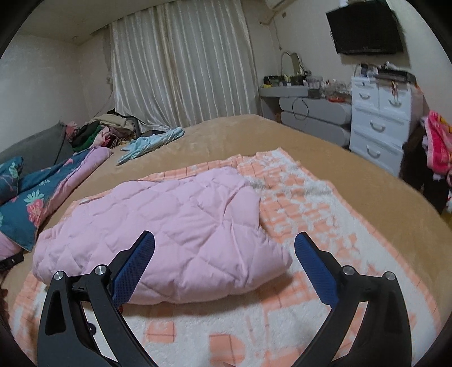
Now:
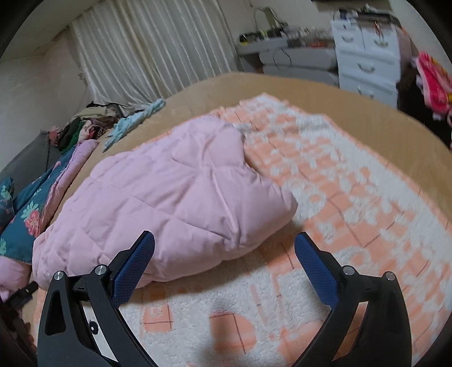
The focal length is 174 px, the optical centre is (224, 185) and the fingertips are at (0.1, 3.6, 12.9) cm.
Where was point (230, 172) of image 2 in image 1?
[246, 231]
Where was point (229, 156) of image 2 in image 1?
[248, 218]
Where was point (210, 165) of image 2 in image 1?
[231, 220]
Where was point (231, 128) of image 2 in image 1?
[250, 186]
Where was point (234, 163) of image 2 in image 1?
[251, 225]
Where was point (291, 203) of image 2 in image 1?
[288, 261]
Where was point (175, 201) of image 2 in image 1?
[199, 244]
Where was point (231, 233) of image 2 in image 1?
[241, 275]
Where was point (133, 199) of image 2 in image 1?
[162, 234]
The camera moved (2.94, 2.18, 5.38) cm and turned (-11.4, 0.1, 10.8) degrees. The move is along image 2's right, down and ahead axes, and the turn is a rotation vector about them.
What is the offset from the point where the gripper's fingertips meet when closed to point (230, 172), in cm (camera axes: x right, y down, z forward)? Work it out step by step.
Same point in image 1: (246, 231)
Lens distortion: too large to triangulate
Estimated depth ~ 17.0 cm
Right of the camera = (x - centre x) * depth / focal length = (230 - 224) * 17.0 / 174 = 0.6 cm
Down from the camera = (y - centre y) * depth / focal length = (172 - 185) * 17.0 / 174 = -1.3 cm
From the fingertips = (right, down, depth) - fingertips = (0.6, -1.3, 17.0) - (0.1, 3.6, 12.9) = (0.5, -4.9, 4.1) cm
Would the fingertips close on that exact spot? no
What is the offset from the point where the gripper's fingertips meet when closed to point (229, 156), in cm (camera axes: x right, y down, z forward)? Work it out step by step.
Same point in image 1: (248, 218)
Lens distortion: small
Corrected for the turn = (248, 218) rotated by (11.4, -0.1, -10.8) degrees = (250, 178)
Disparity in y = 178 - 156 = 22 px
Pixels from centre = 178 - 185 = -7 px
Depth = (focal length * move down - pixels from centre * move ahead) / disparity = (174 * 2.18 - (-7) * 5.38) / 22 = (379.32 - (-37.66)) / 22 = 416.98 / 22 = 19.0 cm
Right of the camera = (x - centre x) * depth / focal length = (229 - 224) * 19.0 / 174 = 0.5 cm
Down from the camera = (y - centre y) * depth / focal length = (156 - 185) * 19.0 / 174 = -3.2 cm
From the fingertips = (right, down, depth) - fingertips = (0.5, -3.2, 19.0) - (0.1, 3.6, 12.9) = (0.4, -6.8, 6.1) cm
Would the fingertips close on that exact spot? no
